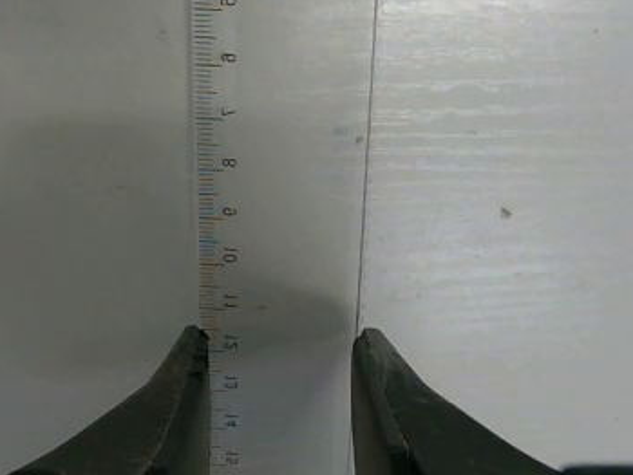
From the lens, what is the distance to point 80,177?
0.449 feet

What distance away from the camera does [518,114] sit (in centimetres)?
14.5

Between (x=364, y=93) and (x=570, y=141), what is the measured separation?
4.5cm

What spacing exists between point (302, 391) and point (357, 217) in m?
0.04

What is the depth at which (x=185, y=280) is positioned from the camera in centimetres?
14.8

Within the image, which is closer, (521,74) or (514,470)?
(514,470)

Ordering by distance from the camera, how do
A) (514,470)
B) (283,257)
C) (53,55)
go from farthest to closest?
(283,257), (53,55), (514,470)

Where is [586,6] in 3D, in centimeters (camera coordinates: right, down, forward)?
(5.3, -4.5, 13.9)

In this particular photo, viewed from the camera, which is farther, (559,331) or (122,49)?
(559,331)

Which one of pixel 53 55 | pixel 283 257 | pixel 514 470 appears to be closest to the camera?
pixel 514 470

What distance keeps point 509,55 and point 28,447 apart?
0.13 meters

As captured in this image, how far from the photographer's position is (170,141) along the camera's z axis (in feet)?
0.45

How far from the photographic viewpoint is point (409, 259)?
0.503 feet

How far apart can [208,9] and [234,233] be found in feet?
0.14

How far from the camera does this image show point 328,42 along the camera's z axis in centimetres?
13.4

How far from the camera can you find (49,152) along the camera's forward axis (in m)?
0.13

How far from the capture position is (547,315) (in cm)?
16.4

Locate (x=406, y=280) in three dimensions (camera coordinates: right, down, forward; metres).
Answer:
(0.019, 0.009, 0.155)

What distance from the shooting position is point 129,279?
5.74 inches

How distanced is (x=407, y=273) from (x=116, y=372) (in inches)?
2.62

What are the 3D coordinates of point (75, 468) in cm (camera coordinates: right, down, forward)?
(-2.6, 2.5, 7.6)

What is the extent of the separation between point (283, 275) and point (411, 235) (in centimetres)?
2.8
